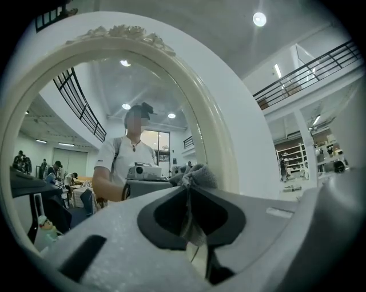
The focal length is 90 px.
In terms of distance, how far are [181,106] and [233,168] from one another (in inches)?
6.41

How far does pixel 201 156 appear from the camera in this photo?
0.157m

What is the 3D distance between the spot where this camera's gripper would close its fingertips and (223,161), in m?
0.064

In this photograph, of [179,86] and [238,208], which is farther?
[179,86]

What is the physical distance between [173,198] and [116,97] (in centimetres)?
542.3

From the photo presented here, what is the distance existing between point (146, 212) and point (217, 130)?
0.145 meters

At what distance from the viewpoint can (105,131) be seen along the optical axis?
14.074ft

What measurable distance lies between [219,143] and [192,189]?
8.3 cm

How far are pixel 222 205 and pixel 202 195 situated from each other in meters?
0.028

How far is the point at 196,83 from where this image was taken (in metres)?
0.152

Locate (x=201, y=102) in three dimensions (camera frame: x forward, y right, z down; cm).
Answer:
(15.0, 3.1, -7.9)

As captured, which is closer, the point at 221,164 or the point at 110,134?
the point at 221,164

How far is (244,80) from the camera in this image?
2.973 metres

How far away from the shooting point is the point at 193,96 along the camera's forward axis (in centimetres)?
15.7

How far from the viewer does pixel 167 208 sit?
7.3cm

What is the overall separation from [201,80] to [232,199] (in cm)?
22.0

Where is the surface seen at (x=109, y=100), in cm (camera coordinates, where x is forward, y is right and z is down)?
(340.2, -397.4, -238.1)

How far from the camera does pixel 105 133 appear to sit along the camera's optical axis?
4.263 metres

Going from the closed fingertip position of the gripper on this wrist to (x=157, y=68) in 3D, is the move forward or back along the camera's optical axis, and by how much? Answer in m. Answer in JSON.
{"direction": "forward", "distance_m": 0.058}

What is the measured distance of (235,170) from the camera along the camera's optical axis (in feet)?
0.438

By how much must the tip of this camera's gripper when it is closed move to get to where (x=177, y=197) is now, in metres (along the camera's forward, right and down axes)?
(-0.023, -0.016, 0.005)

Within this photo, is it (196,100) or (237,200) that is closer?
(237,200)

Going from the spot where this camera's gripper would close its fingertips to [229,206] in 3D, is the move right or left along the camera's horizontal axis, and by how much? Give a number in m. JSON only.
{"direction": "right", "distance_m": 0.029}

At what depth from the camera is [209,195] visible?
0.258ft

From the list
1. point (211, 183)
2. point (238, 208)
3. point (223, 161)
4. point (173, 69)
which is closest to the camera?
point (238, 208)

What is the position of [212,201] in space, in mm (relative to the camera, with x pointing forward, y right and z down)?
(69, 26, 53)

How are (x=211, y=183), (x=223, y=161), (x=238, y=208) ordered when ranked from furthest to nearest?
(x=223, y=161), (x=211, y=183), (x=238, y=208)
